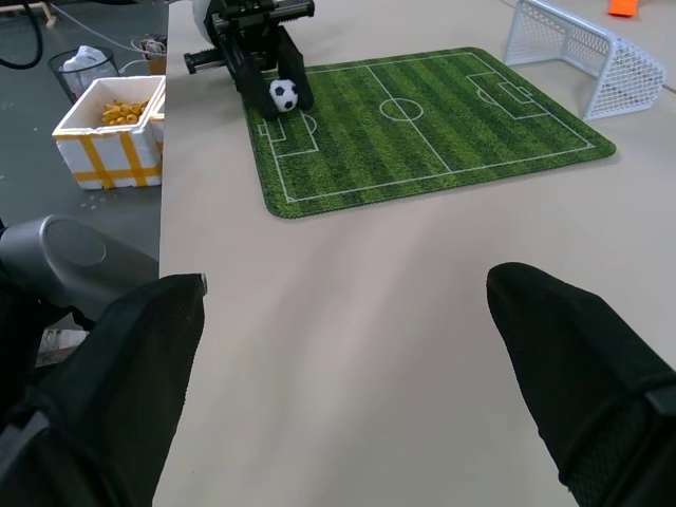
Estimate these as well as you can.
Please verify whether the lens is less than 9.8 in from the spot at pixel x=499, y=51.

No.

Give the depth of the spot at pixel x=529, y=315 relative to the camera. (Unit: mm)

It's about 82 mm away.

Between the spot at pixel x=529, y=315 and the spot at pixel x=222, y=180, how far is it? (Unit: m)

About 0.228 m, straight-line.

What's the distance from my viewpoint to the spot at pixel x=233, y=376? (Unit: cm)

It's roughly 17.3 cm from the lens.

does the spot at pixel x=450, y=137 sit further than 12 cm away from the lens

Yes.

